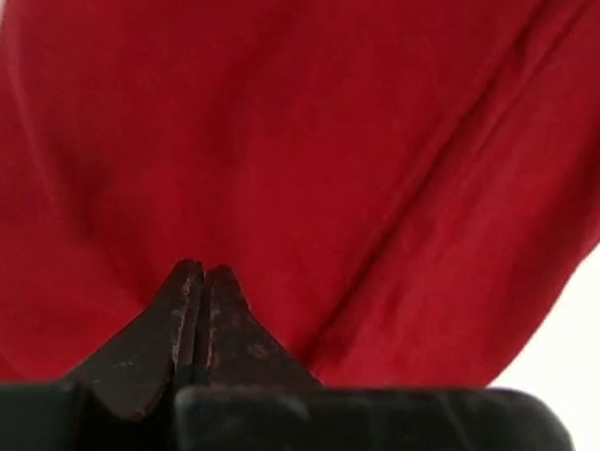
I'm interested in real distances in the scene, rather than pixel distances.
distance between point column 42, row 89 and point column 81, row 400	0.122 m
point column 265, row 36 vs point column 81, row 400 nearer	point column 81, row 400
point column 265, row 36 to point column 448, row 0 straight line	0.047 m
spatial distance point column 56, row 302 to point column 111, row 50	0.077 m
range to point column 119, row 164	0.162 m
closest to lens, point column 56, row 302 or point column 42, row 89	point column 42, row 89
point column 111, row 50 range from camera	0.142 m
